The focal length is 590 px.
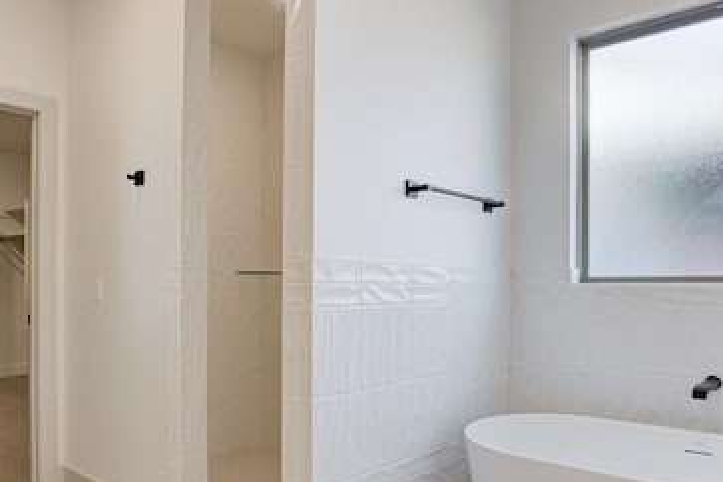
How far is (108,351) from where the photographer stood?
2694mm

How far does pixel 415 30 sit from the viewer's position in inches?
92.0

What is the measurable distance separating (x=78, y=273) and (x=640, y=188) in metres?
2.71

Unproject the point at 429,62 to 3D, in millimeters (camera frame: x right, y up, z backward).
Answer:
(261, 694, -2402)

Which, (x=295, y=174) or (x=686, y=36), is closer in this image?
(x=295, y=174)

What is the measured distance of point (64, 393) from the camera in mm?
2952

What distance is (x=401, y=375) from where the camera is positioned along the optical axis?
85.2 inches

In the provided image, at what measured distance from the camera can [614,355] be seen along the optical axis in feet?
8.24

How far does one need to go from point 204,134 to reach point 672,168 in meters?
1.98

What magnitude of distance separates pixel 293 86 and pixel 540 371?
1701 mm

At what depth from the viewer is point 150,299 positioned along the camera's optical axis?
97.9 inches

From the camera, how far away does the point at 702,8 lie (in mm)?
2506

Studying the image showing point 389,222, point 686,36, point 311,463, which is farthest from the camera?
point 686,36

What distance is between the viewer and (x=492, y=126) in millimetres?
2766

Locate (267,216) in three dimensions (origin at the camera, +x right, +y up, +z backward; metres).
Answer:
(-0.63, 0.16, -3.92)

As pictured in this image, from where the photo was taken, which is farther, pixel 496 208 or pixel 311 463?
pixel 496 208

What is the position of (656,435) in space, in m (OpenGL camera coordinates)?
(1.11, -0.74, -2.21)

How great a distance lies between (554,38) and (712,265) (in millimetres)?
1208

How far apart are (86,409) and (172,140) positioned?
1.44 metres

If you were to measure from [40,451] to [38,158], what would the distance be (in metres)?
1.51

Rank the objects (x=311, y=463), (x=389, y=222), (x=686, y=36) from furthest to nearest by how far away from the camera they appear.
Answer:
(x=686, y=36), (x=389, y=222), (x=311, y=463)

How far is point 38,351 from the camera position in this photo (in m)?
2.91

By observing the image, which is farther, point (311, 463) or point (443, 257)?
point (443, 257)
